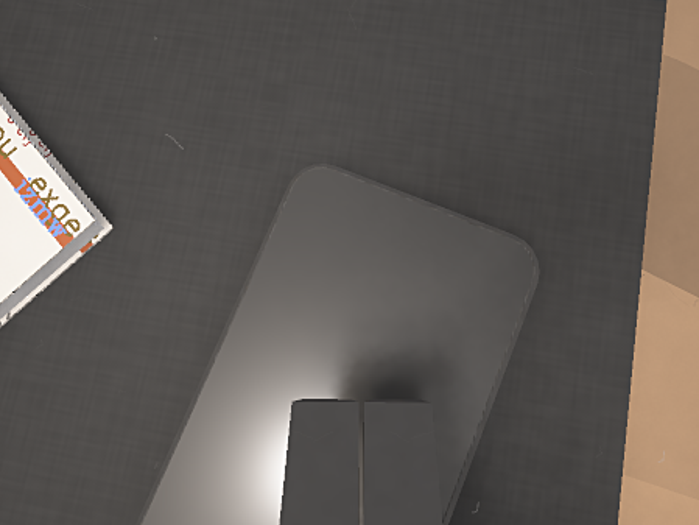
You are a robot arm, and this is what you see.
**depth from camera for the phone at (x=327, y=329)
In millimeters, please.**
166 millimeters

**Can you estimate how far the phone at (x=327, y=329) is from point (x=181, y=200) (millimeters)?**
61 millimeters

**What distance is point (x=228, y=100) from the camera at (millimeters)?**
187 millimeters

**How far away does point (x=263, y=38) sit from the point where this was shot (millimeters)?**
189 millimeters

